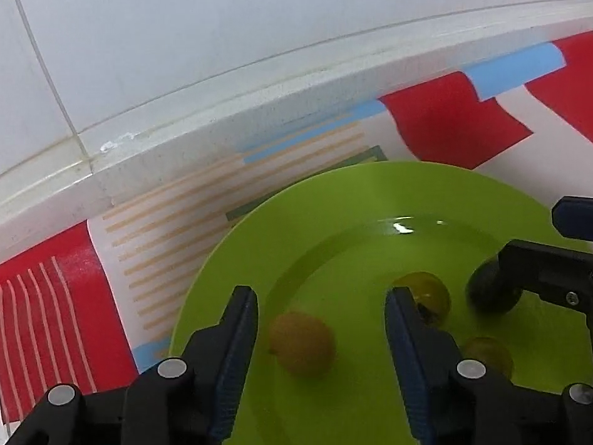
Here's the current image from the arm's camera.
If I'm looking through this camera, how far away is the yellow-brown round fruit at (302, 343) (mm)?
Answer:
140 mm
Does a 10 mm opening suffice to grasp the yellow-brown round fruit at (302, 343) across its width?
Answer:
no
